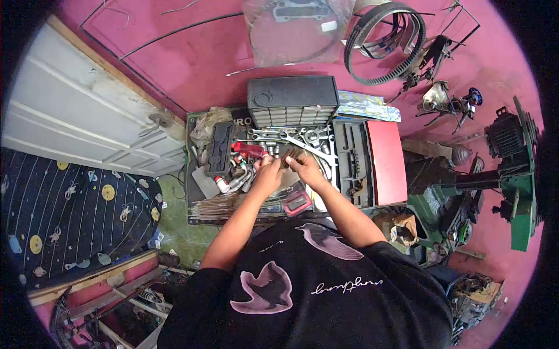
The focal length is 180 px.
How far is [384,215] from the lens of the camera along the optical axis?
1253 mm

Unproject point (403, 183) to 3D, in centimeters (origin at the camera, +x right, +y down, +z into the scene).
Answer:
(58.3, 3.7, 66.1)

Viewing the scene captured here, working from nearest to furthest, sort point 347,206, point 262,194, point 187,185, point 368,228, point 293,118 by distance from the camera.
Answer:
point 368,228 → point 347,206 → point 262,194 → point 293,118 → point 187,185

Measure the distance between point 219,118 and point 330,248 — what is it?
637 mm

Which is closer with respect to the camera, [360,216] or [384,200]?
[360,216]

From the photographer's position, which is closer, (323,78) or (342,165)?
(323,78)

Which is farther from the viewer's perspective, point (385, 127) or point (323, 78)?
point (385, 127)

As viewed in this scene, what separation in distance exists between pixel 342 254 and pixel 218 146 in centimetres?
56.1

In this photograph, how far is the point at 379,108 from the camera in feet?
2.142

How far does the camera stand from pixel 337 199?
458 mm

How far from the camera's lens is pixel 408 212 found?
1.281 meters

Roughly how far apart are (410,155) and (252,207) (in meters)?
1.464

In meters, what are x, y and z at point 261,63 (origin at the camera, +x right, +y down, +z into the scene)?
(-0.033, -0.276, 0.381)

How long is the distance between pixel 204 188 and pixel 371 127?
76.0cm

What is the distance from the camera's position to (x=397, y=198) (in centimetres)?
66.6

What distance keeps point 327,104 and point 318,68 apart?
0.158 meters

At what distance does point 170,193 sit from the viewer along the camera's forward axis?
1470mm

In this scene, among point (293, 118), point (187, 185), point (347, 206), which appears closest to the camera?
point (347, 206)

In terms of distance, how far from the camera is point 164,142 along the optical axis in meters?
0.910

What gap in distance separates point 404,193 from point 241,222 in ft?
2.314

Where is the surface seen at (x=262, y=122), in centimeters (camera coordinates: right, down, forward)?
(-4.6, -20.6, 67.9)

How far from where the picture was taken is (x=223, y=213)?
692 mm

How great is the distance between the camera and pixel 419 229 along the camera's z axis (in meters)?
1.021
